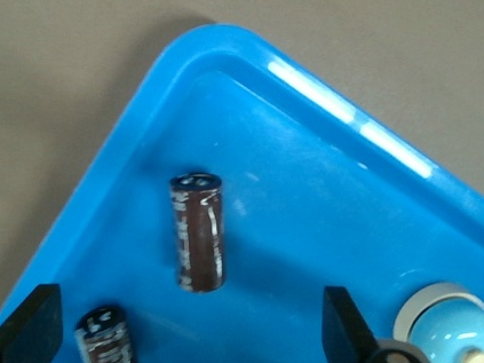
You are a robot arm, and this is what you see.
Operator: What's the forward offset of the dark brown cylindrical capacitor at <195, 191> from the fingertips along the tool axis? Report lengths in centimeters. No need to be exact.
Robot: 7
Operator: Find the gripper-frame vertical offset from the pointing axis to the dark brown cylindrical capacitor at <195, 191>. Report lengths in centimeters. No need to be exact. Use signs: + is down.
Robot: -3
